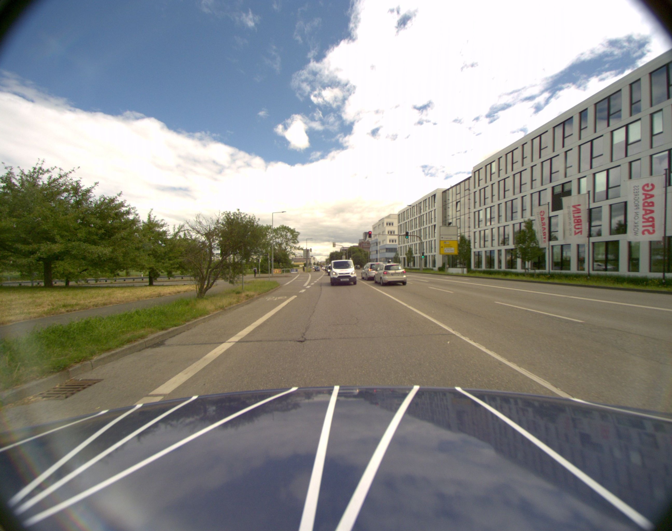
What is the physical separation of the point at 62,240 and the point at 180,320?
10.4 meters

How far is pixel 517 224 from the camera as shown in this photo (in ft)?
108

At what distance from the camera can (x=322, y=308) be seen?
29.8 ft

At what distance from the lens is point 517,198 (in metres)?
33.0

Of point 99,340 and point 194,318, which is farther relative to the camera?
point 194,318

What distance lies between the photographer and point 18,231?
10.6 m

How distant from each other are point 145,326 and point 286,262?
53460mm

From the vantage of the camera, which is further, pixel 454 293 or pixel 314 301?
pixel 454 293

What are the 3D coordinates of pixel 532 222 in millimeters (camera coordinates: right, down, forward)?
(20805, -4859, 25174)

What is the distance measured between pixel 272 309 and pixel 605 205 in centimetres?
3292

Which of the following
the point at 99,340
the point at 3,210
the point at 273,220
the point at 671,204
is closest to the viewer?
the point at 99,340

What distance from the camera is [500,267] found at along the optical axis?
36.4 meters

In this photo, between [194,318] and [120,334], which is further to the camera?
[194,318]

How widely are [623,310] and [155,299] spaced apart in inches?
708

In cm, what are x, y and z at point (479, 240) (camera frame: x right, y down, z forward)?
(2441, -475, 4044)

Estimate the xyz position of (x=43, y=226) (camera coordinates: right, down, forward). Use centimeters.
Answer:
(-1324, -187, 1063)

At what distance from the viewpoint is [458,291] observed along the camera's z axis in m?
13.0

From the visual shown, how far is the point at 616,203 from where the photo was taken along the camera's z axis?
22.3 meters

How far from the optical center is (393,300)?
10.6 metres

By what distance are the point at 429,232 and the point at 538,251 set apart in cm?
3384

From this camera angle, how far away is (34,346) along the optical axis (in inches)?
161

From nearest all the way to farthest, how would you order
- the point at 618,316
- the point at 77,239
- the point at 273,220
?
the point at 618,316 < the point at 77,239 < the point at 273,220

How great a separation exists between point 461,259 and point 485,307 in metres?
32.2
